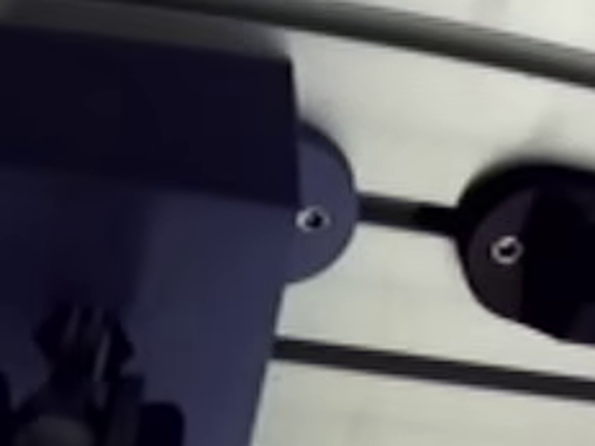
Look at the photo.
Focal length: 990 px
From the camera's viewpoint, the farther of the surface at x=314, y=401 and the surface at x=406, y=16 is the surface at x=314, y=401.
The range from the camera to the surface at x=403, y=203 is 26.3 centimetres.
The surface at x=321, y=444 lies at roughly 30.1 centimetres from the camera.
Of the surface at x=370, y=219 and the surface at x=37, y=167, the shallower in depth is the surface at x=37, y=167.
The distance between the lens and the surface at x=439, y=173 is 25.2 centimetres.
